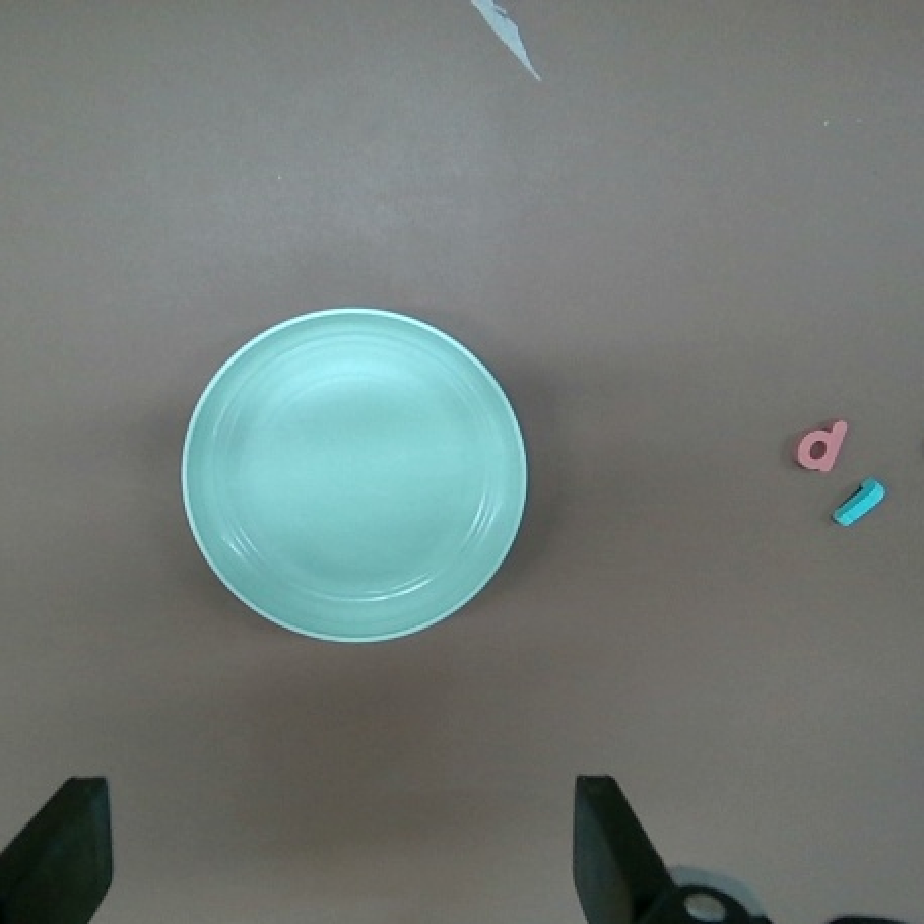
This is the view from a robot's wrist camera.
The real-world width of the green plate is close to 19.6 cm.
